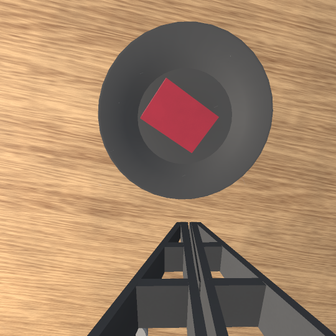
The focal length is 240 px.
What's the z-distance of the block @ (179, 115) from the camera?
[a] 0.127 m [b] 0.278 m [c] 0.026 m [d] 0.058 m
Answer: [b]
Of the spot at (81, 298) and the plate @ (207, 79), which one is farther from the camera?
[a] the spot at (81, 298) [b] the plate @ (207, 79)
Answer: [a]
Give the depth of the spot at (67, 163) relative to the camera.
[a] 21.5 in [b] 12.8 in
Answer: [b]
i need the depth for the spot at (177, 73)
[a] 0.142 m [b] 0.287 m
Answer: [b]
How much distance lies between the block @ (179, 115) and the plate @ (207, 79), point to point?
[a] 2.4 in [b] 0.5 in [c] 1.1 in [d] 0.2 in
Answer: [a]
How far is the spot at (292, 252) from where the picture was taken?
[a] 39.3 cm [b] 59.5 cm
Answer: [a]
